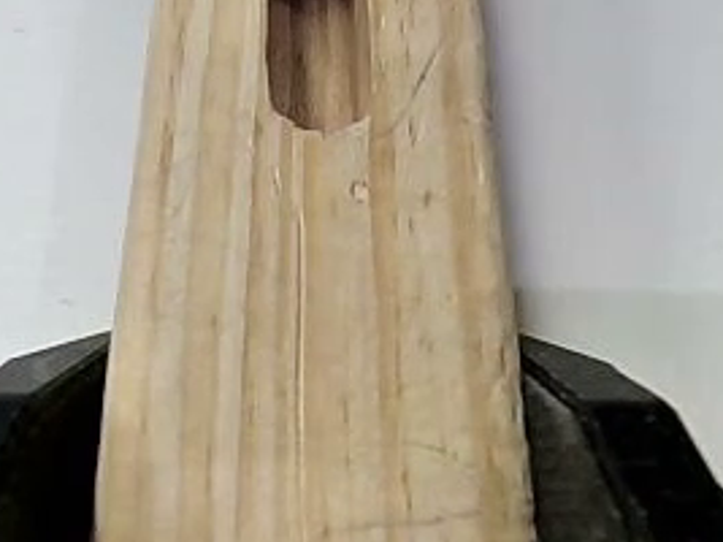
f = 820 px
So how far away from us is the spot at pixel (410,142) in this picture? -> 0.091 m
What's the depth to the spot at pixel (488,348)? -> 0.079 m
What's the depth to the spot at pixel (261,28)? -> 0.096 m
